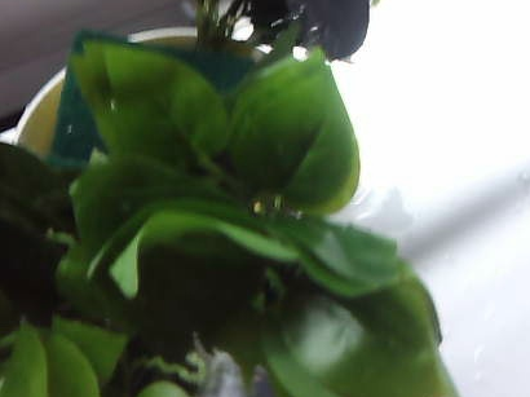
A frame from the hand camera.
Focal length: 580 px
(1) Approach-axis distance from fingertips to the potted plant @ (91, 303), please. Measure in centimeters.
Solution: 6.7 cm
(2) In which lateral direction, left or right, does the potted plant @ (91, 303) sit relative to the gripper?
Solution: left
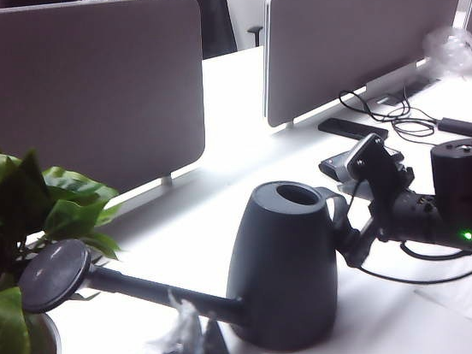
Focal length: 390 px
(3) Approach-axis distance from fingertips to the potted plant @ (17, 208), please. Measure in centimeters.
Solution: 19.3 cm
(4) In which lateral direction, left or right, does the potted plant @ (17, 208) sit relative to the gripper?
Solution: left
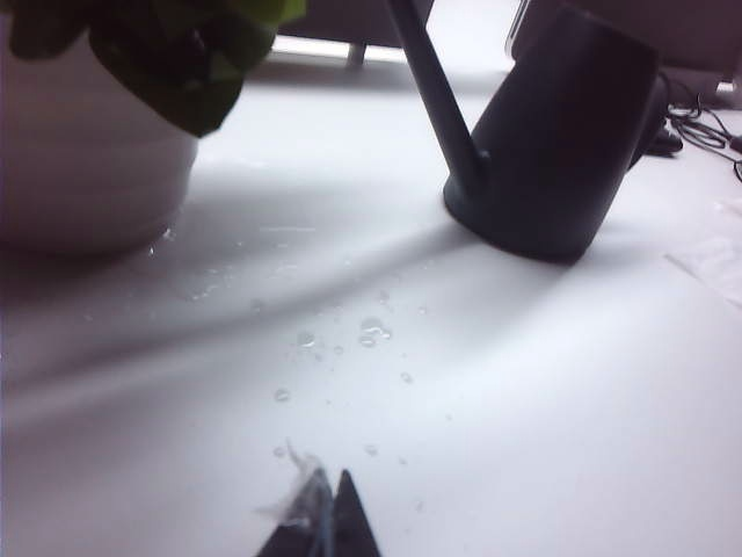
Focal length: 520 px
(5) Approach-axis distance from fingertips to the watering can @ (577, 109), please. Measure in centimeters.
Solution: 32.7 cm
(6) In which lateral direction, left or right, does the watering can @ (577, 109) sit relative to the gripper?
Solution: right
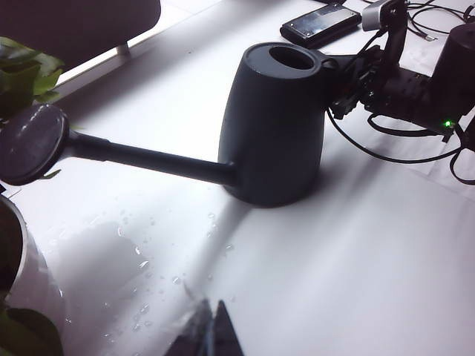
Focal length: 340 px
(7) Approach-axis distance from fingertips to the potted plant @ (30, 72), please. Measure in centimeters.
Solution: 17.2 cm
(8) In which lateral direction, left or right, does the potted plant @ (30, 72) sit relative to the gripper?
Solution: left
